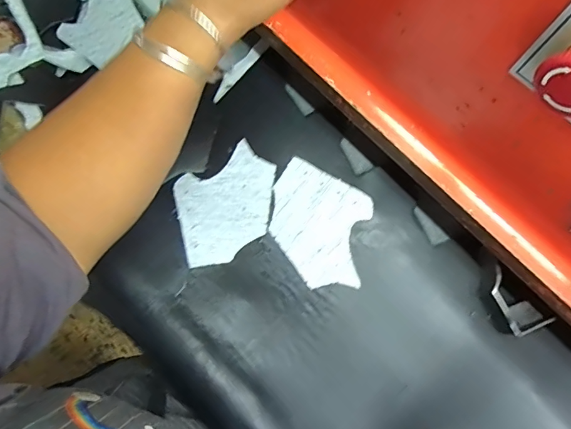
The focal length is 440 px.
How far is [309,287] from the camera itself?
0.442 m

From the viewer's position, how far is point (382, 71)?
0.549 m

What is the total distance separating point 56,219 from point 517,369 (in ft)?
1.414

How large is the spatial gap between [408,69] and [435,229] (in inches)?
8.22

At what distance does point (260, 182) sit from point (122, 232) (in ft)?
0.562

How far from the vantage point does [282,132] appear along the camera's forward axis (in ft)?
1.572

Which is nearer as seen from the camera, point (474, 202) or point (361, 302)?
point (474, 202)

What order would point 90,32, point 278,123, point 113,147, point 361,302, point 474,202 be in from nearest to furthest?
point 113,147 < point 474,202 < point 361,302 < point 278,123 < point 90,32

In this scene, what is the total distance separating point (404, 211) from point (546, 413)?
227 mm

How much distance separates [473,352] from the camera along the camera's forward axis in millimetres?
435

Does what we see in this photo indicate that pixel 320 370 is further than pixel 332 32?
No

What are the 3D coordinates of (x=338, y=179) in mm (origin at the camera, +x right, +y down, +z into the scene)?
(55, -37, 464)

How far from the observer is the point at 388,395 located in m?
0.421

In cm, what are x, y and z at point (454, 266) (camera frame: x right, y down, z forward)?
(17.1, 5.2, 45.3)

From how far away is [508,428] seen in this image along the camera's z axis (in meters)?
0.427

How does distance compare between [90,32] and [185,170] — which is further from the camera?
[90,32]

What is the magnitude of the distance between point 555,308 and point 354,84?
0.873 feet

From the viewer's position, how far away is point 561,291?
1.248ft

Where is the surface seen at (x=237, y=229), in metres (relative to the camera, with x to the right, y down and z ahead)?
(-0.050, 0.015, 0.448)

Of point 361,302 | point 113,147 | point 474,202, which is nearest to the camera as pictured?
point 113,147

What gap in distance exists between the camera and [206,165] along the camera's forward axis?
0.465m

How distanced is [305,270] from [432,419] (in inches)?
7.21

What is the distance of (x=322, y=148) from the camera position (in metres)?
0.475
